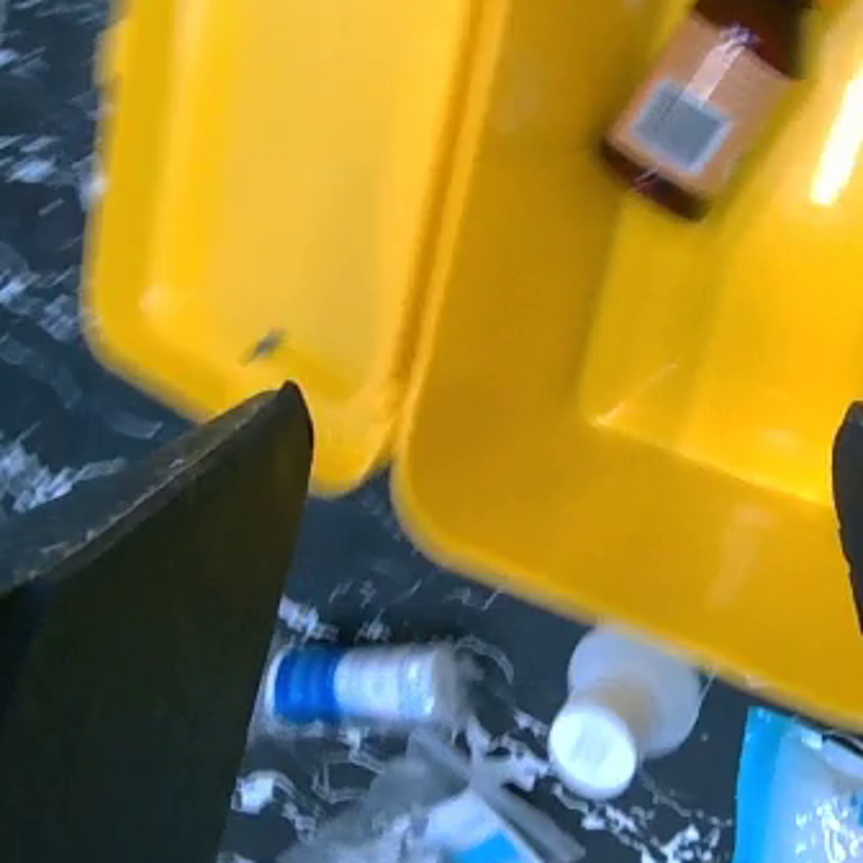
Which has less clearance from the photo's bottom edge, the white bottle at 633,694 or the brown bottle at 712,91? Return JSON.
Answer: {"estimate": "the white bottle"}
With the camera turning rightward, would whatever is at the centre of the current view leave the shot earlier or later than the brown bottle at 712,91? Return JSON.
Answer: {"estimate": "earlier"}
With y measured upward from the image's bottom edge, which of the brown bottle at 712,91 or the white bottle at 633,694 comes first when sorting by y descending? Return JSON.
Answer: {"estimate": "the brown bottle"}
